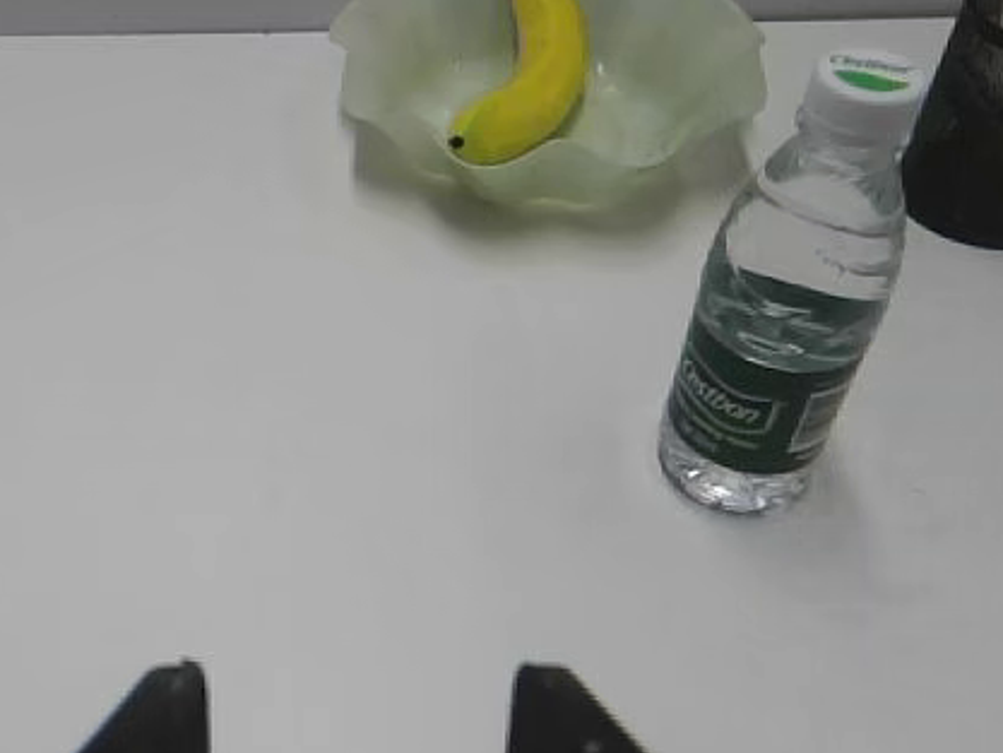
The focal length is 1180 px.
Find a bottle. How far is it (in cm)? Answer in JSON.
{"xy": [802, 265], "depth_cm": 35.8}
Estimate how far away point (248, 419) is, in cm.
48.2
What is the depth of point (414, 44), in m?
0.634
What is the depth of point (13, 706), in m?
0.395
